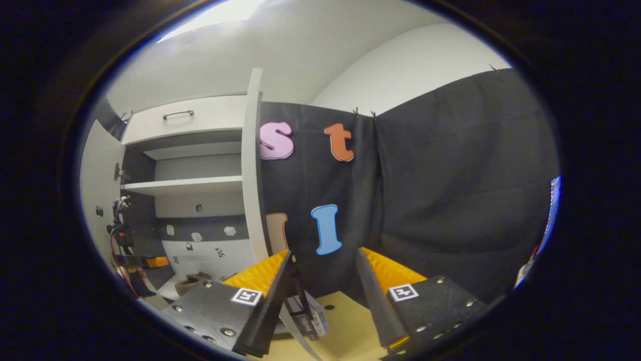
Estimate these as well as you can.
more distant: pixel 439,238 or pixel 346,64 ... pixel 346,64
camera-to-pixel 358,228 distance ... 819 mm
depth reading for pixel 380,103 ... 1248 mm
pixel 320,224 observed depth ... 750 mm
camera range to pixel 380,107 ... 1232 mm
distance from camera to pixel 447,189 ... 603 mm
